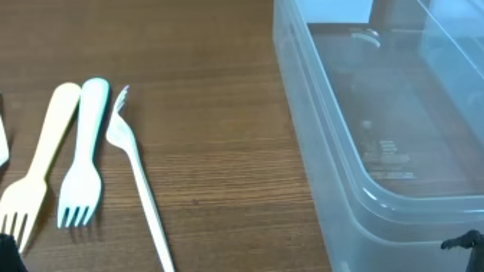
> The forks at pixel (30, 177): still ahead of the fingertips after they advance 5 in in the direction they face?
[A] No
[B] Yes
[B] Yes
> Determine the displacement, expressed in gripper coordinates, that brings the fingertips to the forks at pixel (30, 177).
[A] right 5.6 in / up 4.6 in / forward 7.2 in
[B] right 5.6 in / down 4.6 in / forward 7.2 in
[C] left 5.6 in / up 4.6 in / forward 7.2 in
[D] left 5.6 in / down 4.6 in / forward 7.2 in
[D] left 5.6 in / down 4.6 in / forward 7.2 in
